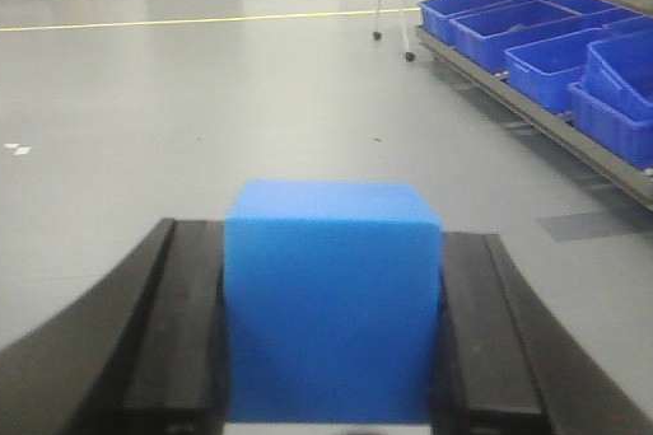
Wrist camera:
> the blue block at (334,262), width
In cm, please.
3.2 centimeters.
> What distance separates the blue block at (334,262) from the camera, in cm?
9.4 centimeters.
